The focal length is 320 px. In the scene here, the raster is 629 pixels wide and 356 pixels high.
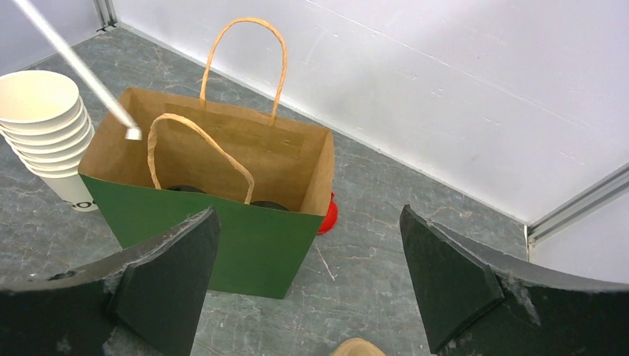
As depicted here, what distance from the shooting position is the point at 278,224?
30.0cm

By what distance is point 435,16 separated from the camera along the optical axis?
1.773 ft

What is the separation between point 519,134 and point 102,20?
103.0cm

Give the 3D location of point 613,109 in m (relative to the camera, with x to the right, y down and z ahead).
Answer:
(0.490, -0.114, 0.520)

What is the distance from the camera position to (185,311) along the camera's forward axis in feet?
0.359

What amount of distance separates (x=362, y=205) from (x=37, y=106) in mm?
517

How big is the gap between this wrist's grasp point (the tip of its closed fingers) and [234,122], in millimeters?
231

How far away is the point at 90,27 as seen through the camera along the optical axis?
817 millimetres

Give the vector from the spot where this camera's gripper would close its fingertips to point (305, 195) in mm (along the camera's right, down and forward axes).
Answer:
(-8, 5, 284)

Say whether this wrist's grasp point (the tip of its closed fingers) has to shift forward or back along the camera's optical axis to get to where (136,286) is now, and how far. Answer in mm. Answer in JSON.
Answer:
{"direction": "back", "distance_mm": 70}

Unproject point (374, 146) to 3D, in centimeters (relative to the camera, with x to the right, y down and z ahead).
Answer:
(14.5, -7.6, 75.1)

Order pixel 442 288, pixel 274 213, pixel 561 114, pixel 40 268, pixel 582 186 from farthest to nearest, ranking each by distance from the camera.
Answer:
1. pixel 582 186
2. pixel 561 114
3. pixel 40 268
4. pixel 274 213
5. pixel 442 288

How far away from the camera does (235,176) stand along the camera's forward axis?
16.49 inches

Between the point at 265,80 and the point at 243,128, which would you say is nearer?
the point at 243,128

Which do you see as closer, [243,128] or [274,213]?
[274,213]

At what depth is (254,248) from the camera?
347mm

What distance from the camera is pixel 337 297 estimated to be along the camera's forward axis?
516mm

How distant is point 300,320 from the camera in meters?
0.482

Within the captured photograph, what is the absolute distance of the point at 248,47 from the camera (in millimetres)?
737

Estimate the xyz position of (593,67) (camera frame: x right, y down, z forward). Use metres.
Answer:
(0.436, -0.173, 0.495)

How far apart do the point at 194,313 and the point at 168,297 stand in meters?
0.025

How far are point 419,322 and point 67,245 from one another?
1.830ft

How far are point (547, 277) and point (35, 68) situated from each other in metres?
0.907

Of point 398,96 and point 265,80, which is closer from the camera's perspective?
point 398,96

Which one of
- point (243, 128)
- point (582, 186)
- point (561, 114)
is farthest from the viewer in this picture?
point (582, 186)

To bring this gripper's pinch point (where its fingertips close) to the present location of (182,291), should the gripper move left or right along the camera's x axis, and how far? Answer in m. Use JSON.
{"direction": "left", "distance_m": 0.042}

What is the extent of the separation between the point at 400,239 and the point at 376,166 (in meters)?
0.180
